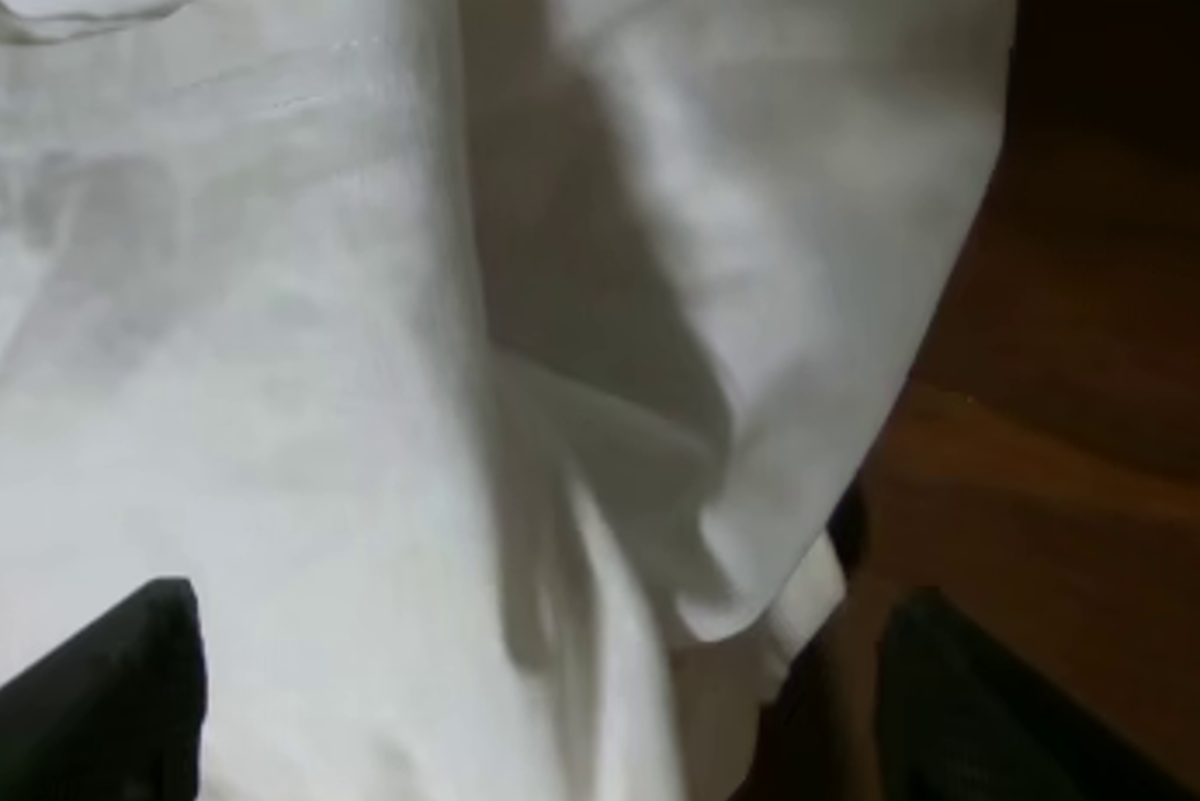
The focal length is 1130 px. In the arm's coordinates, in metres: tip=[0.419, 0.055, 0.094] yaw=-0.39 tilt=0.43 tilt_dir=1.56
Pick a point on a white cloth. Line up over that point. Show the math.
White cloth: at (241, 164)
Going straight down, the gripper lands at: (627, 482)
Error right in the picture: about -0.050 m
Error up in the picture: about 0.045 m
Picture right, in the arm's axes = (cos(yaw), sin(yaw)) = (cos(-0.39), sin(-0.39)) = (0.925, -0.380)
Picture up, in the arm's axes = (-sin(yaw), cos(yaw)) = (0.380, 0.925)
Move = error right * picture right + error up * picture up = -0.050 * (0.925, -0.380) + 0.045 * (0.380, 0.925) = (-0.029, 0.061) m
Target = tip + move = (0.419, 0.055) + (-0.029, 0.061) = (0.390, 0.116) m
Distance to move = sqrt((-0.029)^2 + 0.061^2) = 0.068 m
Lined up already (within 0.02 m)? 0.068 >= 0.02, so no
